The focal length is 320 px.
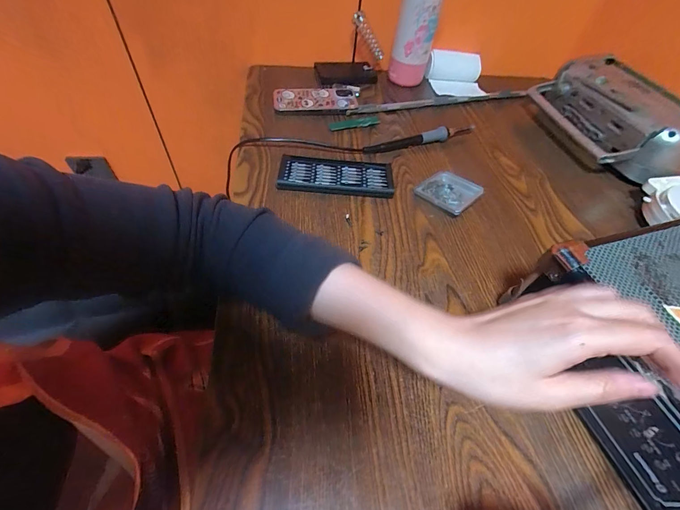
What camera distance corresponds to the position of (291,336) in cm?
30.0

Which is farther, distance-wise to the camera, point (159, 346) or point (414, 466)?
point (159, 346)

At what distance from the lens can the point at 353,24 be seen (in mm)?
546

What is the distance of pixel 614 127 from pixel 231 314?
0.595 m

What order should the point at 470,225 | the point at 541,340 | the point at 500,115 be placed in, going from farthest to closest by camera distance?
the point at 500,115 → the point at 470,225 → the point at 541,340

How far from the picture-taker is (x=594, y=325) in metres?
0.161

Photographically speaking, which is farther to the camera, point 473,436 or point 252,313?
point 252,313

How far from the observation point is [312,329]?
305 millimetres

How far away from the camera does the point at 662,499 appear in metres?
0.217

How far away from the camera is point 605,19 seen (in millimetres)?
620

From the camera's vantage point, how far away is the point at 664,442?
0.686 ft

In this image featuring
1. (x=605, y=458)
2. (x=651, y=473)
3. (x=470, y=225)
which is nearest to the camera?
(x=651, y=473)

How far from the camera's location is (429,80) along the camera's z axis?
59.5 cm

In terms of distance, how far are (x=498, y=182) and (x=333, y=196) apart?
0.810 feet

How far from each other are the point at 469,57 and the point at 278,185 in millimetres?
450

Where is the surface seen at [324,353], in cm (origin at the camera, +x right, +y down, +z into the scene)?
(-1.4, 9.1, 29.2)

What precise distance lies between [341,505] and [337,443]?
0.126 feet

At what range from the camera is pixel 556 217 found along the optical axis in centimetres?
42.7

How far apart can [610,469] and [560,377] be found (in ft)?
0.534

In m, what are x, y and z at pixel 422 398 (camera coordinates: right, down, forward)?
(0.072, 0.125, 0.274)

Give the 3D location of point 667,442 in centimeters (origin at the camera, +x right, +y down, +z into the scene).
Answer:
(21.5, 12.3, 20.8)

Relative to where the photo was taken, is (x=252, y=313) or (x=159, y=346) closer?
(x=252, y=313)

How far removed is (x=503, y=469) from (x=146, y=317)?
21.36 inches
